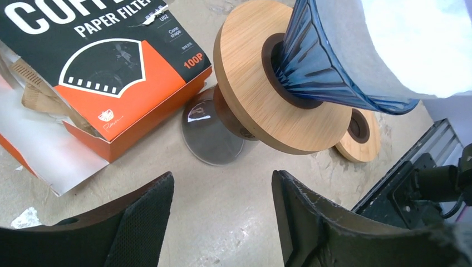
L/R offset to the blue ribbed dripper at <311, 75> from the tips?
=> 46 mm right
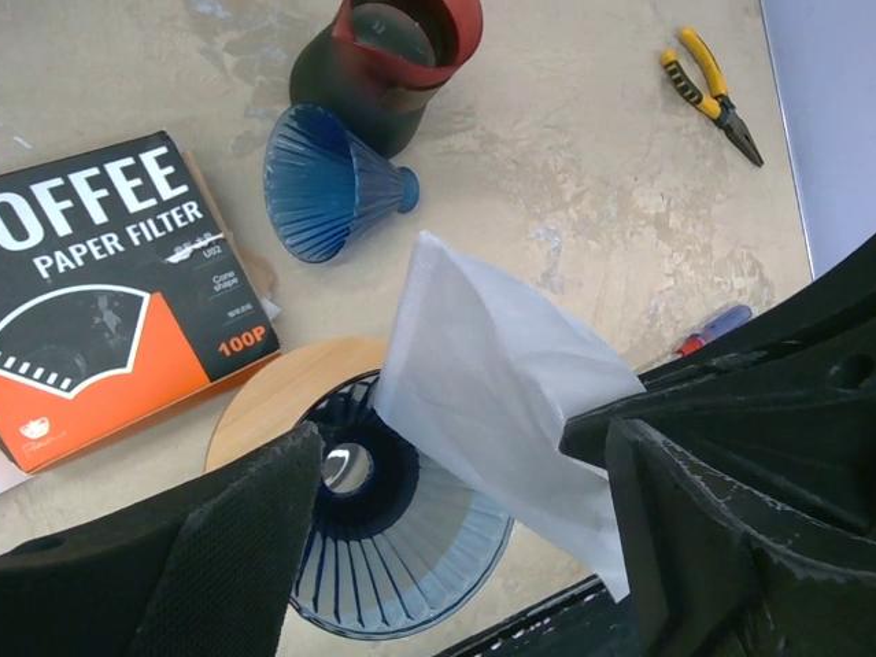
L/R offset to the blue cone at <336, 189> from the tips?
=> 107 mm left
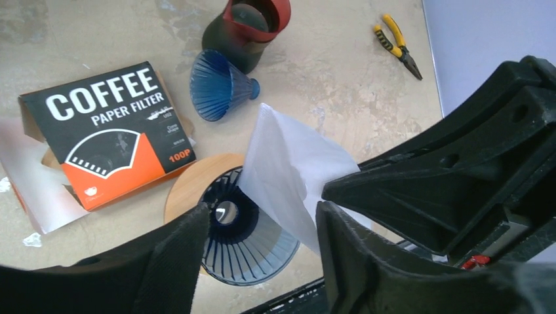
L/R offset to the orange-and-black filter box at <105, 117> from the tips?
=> 190 mm left
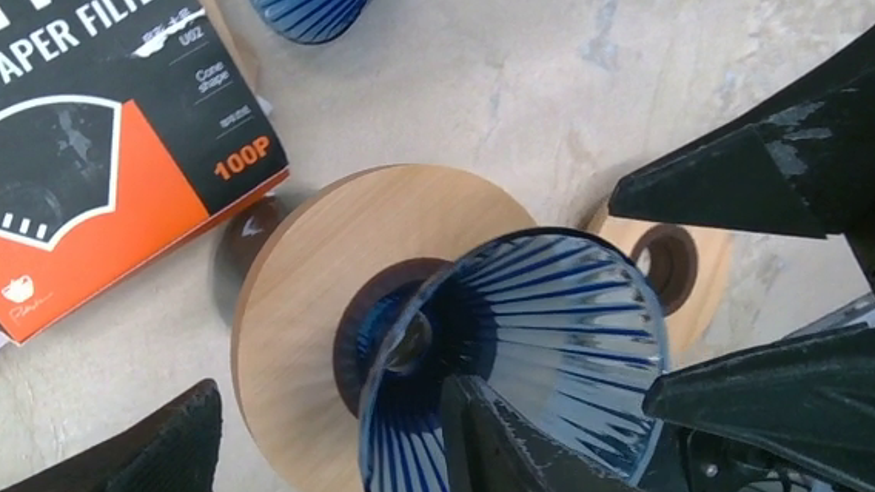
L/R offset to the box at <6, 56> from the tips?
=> 124 mm left
